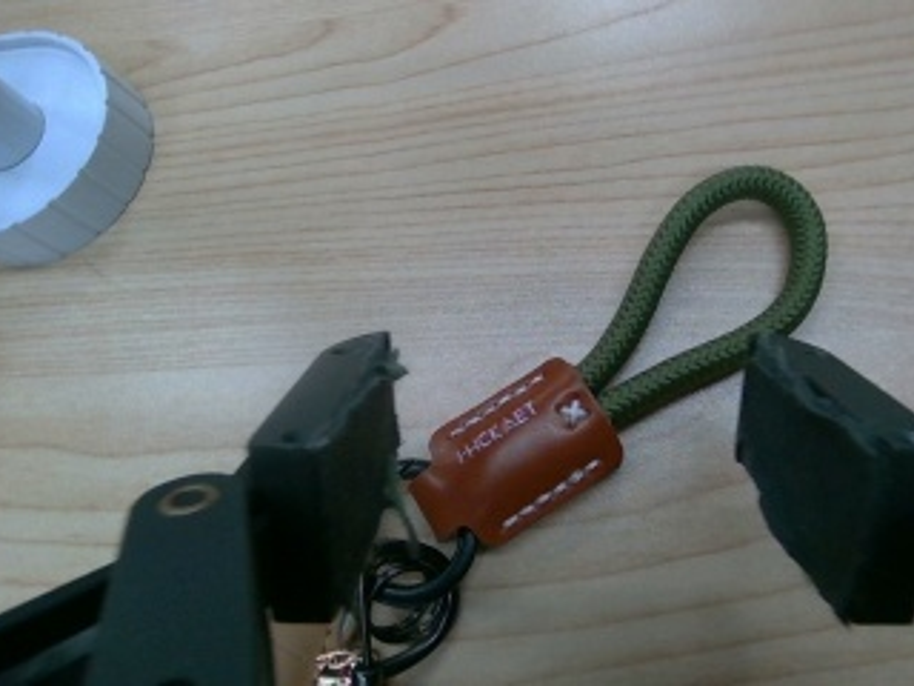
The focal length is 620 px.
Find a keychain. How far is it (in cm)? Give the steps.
Location: (526, 450)
Endpoints: (359, 619), (810, 194)
Span in the image = sqrt((810 - 359)^2 + (619 - 194)^2) = 620 px
Physical span ≈ 12.4 cm
Distance = focal length * physical span / span in the image = 620 * 12.4 / 620 = 12.4 cm
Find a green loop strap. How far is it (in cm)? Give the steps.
Location: (704, 364)
Endpoints: (586, 376), (814, 205)
Span in the image = sqrt((814 - 586)^2 + (376 - 205)^2) = 285 px
Physical span ≈ 5.9 cm
Distance = focal length * physical span / span in the image = 620 * 5.9 / 285 = 12.8 cm
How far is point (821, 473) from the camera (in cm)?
7.4
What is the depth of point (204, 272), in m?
0.150
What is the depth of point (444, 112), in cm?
15.5
